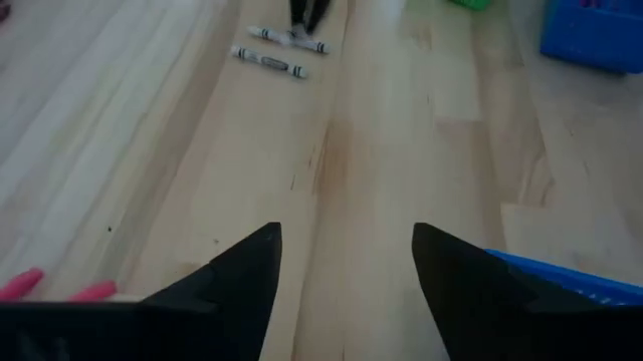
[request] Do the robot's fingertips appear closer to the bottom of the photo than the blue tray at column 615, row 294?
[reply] No.
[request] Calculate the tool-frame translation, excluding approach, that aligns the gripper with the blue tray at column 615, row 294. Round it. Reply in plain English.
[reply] The gripper should go 0.14 m to the right and 0.05 m down.
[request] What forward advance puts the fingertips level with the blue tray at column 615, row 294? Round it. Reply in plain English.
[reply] It's 0.04 m.
